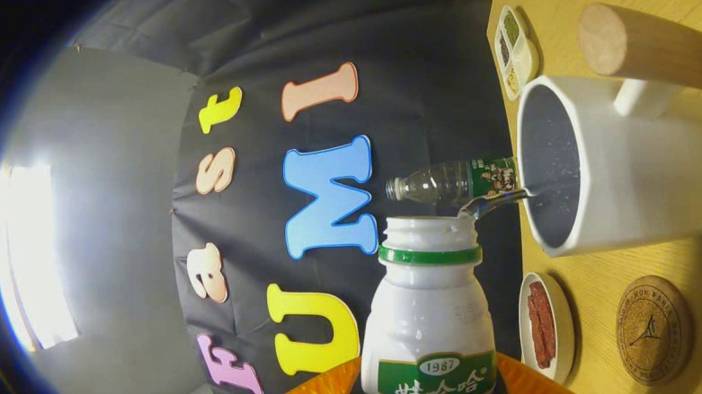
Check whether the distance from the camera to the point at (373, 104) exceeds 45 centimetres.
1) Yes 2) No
1
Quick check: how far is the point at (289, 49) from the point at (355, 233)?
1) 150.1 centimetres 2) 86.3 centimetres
2
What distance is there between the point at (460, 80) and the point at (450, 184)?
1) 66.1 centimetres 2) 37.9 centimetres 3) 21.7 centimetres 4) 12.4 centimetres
1
